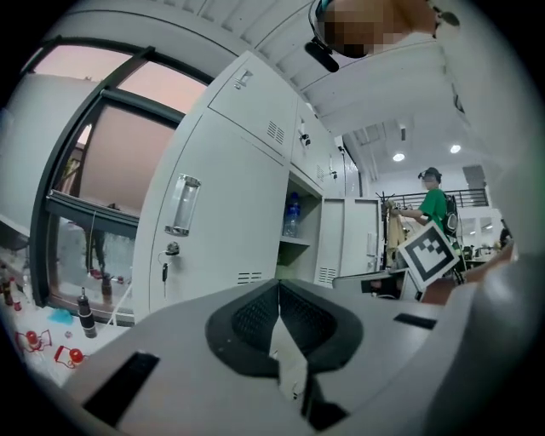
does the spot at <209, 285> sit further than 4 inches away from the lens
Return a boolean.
True
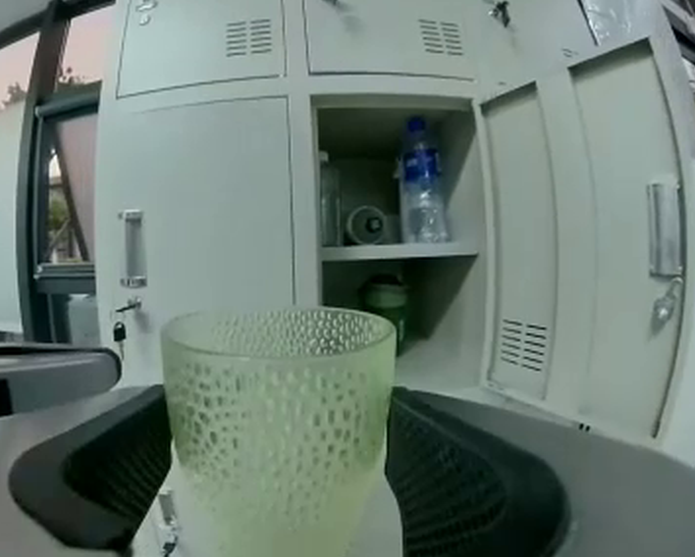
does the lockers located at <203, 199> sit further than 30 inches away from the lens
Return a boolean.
False
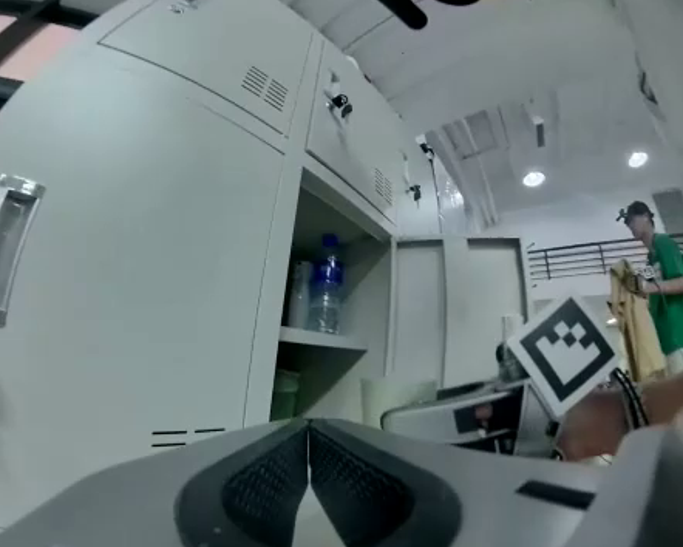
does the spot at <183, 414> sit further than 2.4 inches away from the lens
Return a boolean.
True
